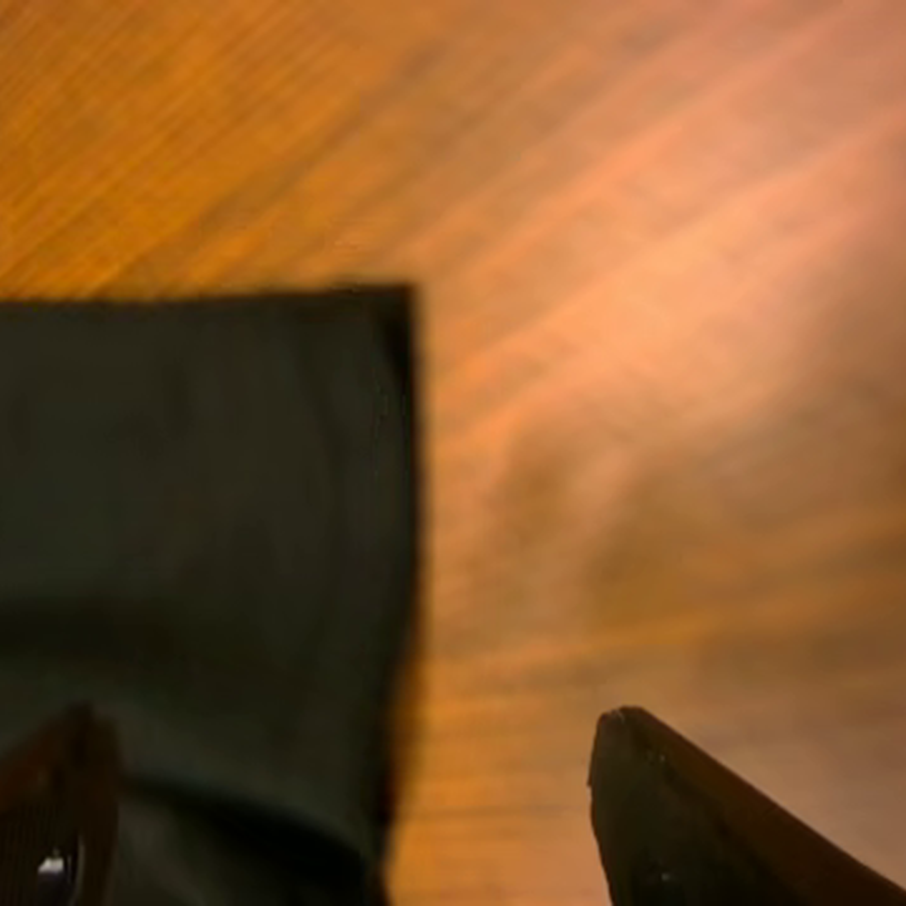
Is the black cloth near x=44, y=507 left or right of the robot hand? Tell me briefly.
Answer:
Left, that's it.
What is the forward (approach-axis) distance from the jaw tips to the black cloth near x=44, y=507 in inches? Tell me briefly.
Answer:
Approx. 5.6 in.
